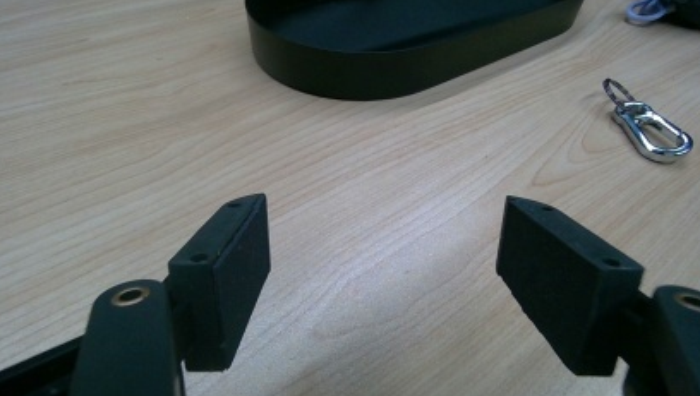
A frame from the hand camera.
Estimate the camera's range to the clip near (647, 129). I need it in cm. 21.6 centimetres
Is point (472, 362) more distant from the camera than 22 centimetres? No
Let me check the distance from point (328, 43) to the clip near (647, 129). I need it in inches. 8.3 inches
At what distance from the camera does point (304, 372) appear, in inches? 4.9 inches
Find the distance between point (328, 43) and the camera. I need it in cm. 27.1 centimetres
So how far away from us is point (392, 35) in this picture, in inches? 11.1 inches
